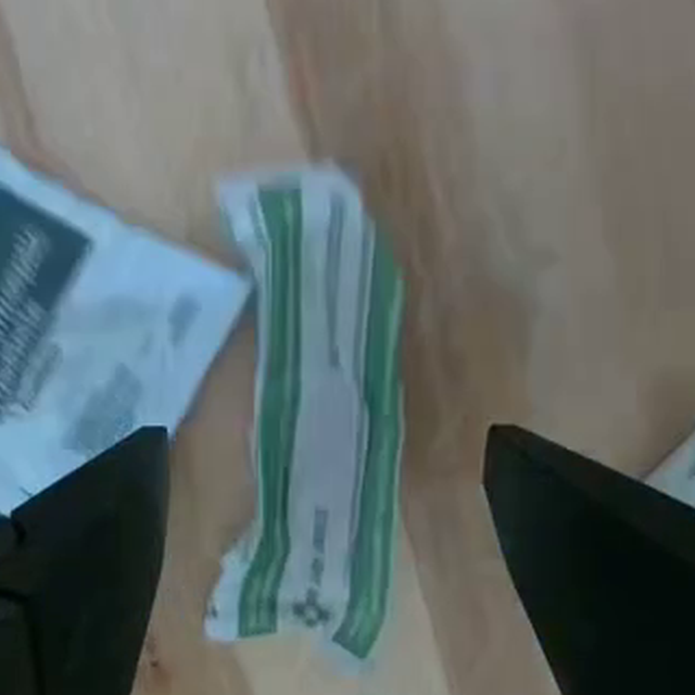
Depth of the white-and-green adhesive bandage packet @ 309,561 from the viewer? 12.2 cm.
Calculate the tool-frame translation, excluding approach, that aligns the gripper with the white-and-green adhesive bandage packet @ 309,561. Left: 0.2 cm, down: 2.4 cm.
